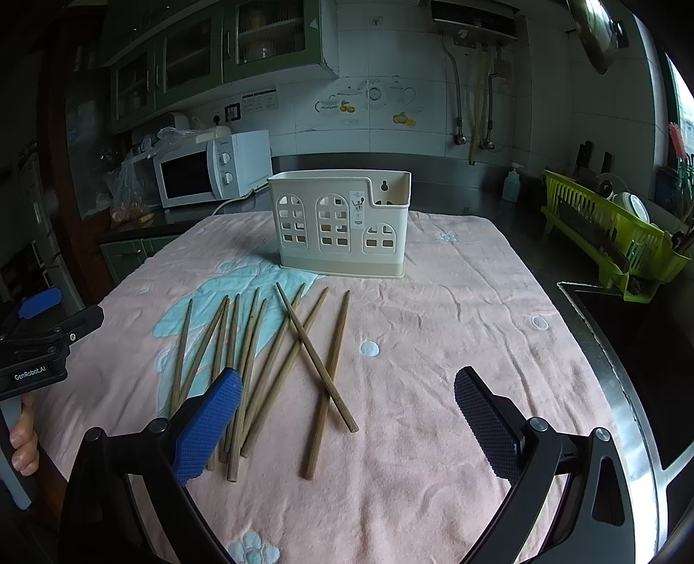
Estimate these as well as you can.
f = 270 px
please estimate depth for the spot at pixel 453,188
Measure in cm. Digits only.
97.4
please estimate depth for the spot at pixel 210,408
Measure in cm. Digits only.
7.7
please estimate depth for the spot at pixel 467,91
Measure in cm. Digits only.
79.0
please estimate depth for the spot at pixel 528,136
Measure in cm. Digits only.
73.7
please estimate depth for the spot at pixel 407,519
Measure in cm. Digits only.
13.2
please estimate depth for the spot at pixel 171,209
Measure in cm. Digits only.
91.8
